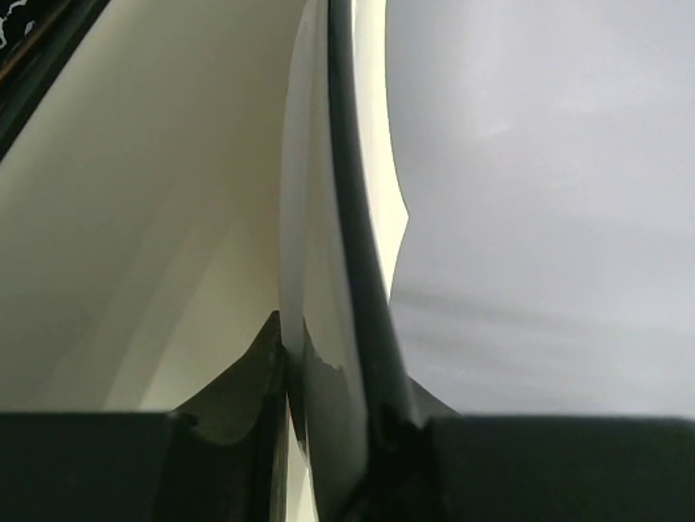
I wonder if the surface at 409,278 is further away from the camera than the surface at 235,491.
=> Yes.
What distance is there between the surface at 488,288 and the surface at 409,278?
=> 0.067 m.
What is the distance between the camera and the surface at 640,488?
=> 0.032 m.
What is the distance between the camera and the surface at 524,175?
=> 0.334 m.
